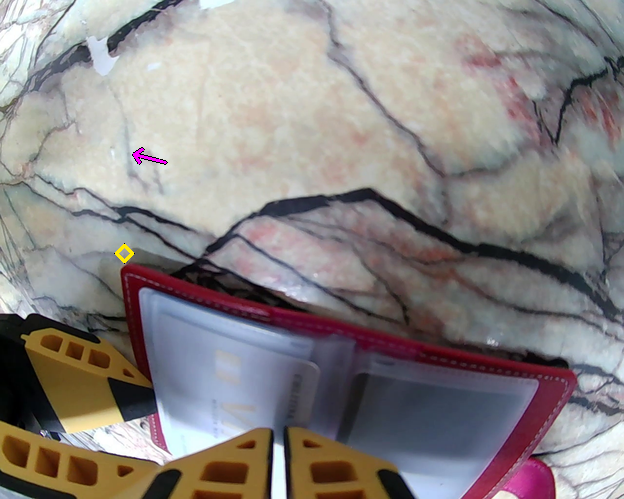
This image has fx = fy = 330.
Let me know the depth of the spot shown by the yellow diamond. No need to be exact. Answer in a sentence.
The range from the camera to the spot shown by the yellow diamond is 114 mm.
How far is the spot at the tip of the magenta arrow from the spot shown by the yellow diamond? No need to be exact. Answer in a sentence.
The distance separating the spot at the tip of the magenta arrow and the spot shown by the yellow diamond is roughly 37 mm.
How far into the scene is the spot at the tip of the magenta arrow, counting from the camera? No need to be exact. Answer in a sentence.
The spot at the tip of the magenta arrow appears at a camera distance of 101 mm.
